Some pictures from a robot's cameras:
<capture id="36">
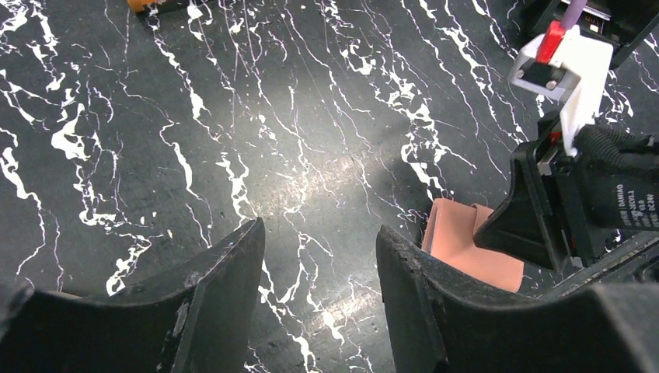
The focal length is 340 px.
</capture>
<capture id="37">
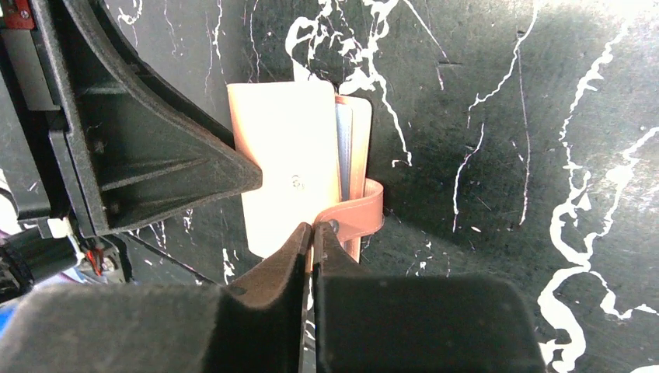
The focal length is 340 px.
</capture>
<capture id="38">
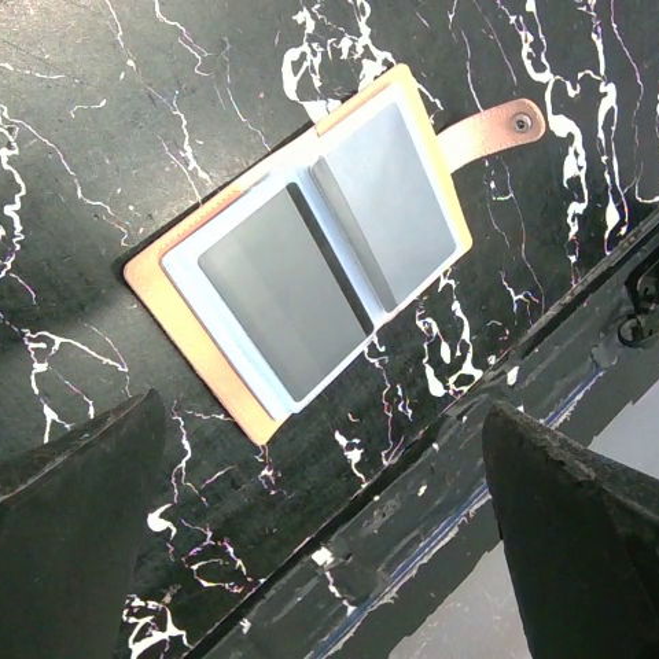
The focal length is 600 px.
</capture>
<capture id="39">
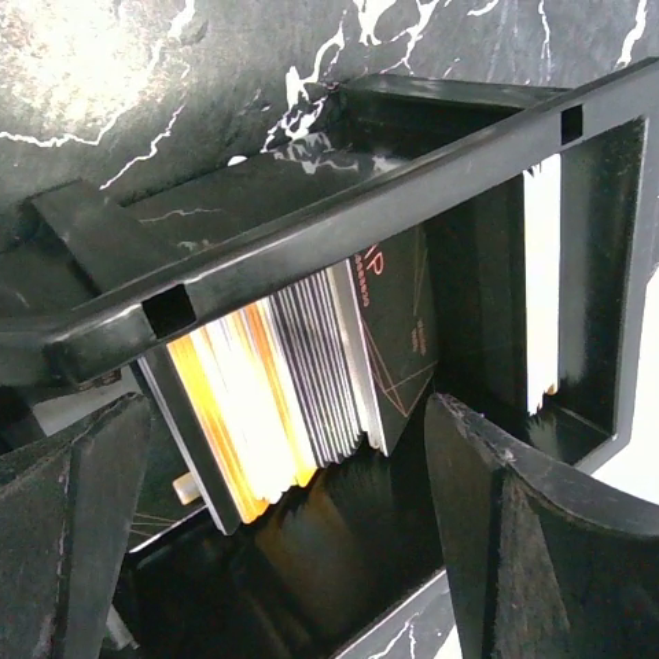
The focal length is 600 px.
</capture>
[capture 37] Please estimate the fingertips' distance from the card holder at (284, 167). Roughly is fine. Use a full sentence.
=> The card holder at (284, 167) lies roughly 4 cm from the fingertips.
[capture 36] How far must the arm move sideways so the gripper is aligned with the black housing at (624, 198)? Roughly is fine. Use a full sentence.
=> The left/right gap between the gripper fingers and the black housing at (624, 198) measures 18 cm right.
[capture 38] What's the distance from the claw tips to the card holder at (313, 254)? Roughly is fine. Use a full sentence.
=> The card holder at (313, 254) sits 12 cm from the gripper's fingertips.
